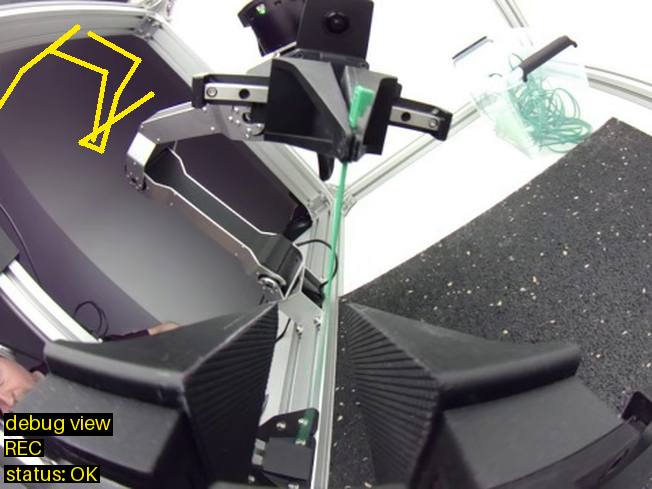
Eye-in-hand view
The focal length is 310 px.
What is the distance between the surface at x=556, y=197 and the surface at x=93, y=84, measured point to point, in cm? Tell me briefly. Just about 229.7 cm.
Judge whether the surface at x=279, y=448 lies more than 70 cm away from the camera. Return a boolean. false
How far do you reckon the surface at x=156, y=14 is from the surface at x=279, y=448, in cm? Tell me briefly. Just about 91.2 cm.
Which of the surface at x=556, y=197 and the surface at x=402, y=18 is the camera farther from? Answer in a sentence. That would be the surface at x=402, y=18.
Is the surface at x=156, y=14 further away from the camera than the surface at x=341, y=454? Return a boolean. true
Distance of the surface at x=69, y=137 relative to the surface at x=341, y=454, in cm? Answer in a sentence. My estimate is 178.9 cm.
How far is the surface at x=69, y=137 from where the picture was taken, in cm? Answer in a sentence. It's roughly 113.8 cm from the lens.
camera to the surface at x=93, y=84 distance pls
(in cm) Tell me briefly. Around 136.7 cm.
